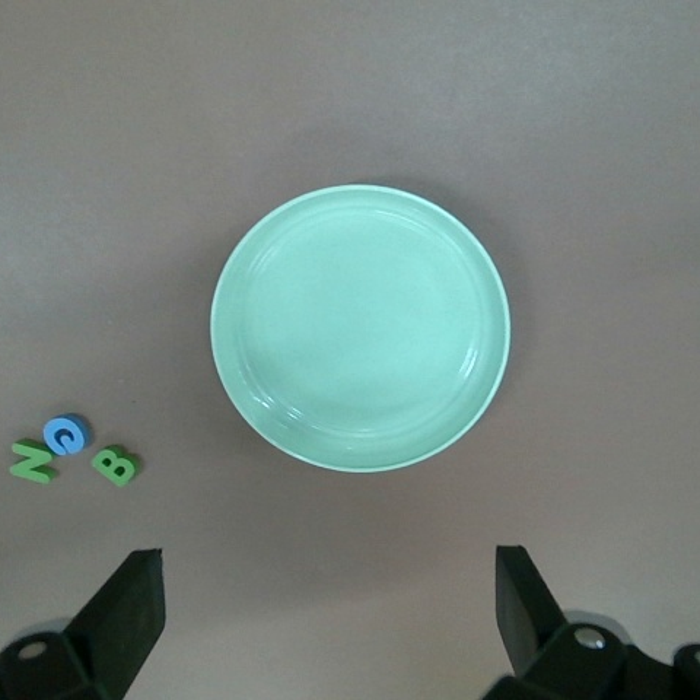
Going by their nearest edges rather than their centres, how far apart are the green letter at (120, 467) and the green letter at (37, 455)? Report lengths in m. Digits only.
0.032
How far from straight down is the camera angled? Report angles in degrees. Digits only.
19
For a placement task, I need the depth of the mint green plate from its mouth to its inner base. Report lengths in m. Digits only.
0.023
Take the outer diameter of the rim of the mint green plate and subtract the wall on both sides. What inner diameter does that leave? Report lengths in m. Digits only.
0.189
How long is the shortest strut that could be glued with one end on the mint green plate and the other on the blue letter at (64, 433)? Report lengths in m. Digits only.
0.128
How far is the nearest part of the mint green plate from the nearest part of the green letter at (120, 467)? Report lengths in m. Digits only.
0.109
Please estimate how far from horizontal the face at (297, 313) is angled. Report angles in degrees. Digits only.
2
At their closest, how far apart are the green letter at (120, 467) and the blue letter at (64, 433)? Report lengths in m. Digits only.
0.011
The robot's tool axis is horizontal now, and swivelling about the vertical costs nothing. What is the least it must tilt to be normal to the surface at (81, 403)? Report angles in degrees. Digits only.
90
